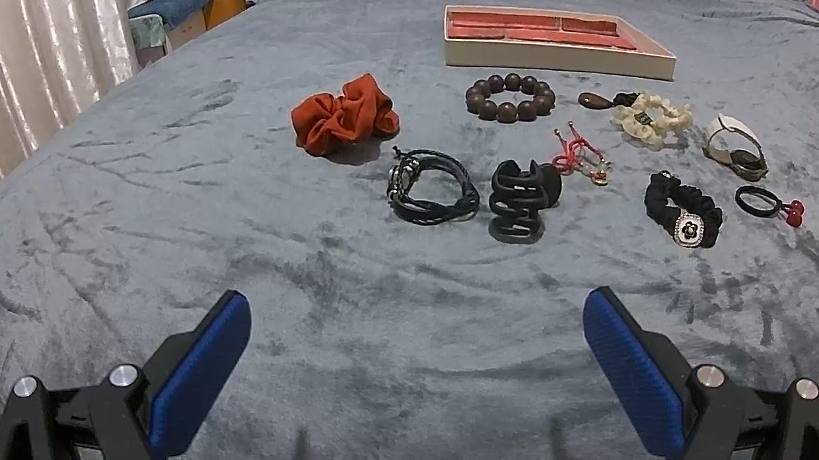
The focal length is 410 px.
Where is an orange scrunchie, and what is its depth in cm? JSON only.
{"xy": [345, 121], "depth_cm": 32.1}
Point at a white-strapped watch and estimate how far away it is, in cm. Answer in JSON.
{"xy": [735, 143], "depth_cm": 34.7}
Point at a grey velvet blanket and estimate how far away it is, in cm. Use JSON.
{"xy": [215, 265], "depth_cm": 23.0}
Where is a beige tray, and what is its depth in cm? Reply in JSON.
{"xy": [558, 61], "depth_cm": 49.4}
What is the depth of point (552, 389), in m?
0.16
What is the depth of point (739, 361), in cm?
14.8
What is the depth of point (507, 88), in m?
0.44
